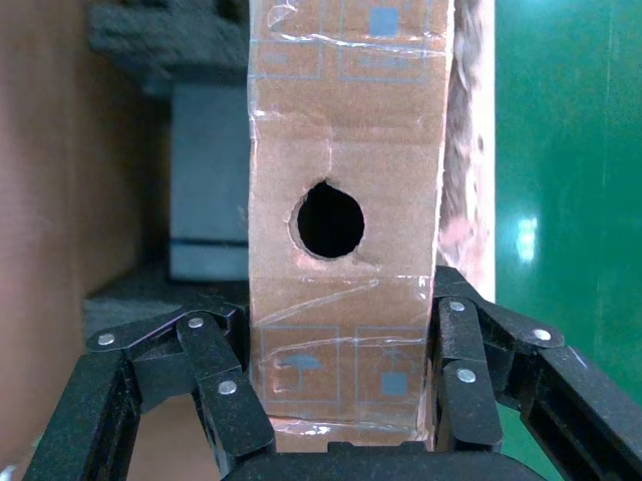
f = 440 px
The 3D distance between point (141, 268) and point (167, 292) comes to 3.3 in.
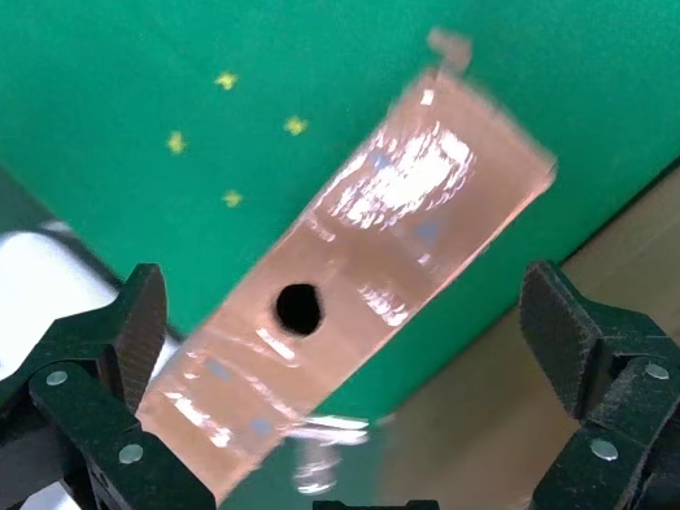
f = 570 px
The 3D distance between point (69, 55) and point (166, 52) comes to 3.2 in.
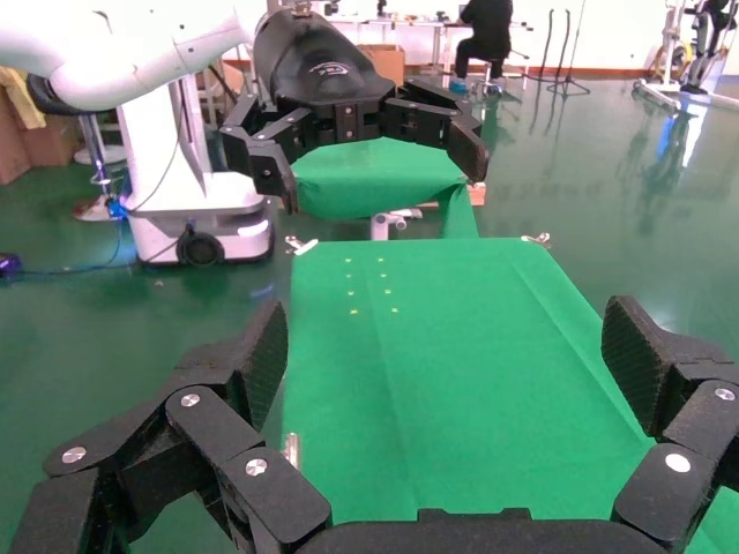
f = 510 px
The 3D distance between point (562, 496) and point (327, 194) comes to 41.6 in.
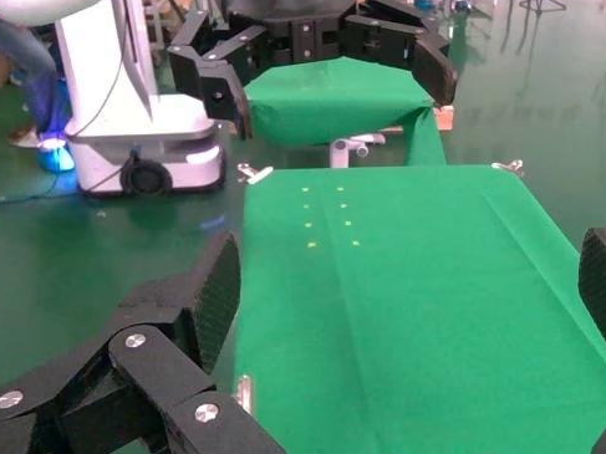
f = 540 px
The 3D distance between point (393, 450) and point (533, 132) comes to 87.1 in.
